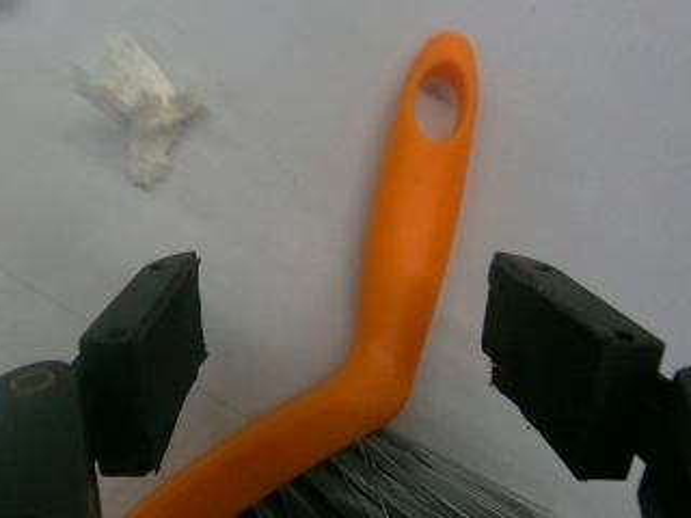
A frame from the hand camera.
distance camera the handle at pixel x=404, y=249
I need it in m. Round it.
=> About 0.13 m.
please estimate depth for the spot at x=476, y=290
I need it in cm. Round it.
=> About 15 cm.
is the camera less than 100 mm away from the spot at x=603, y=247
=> No.
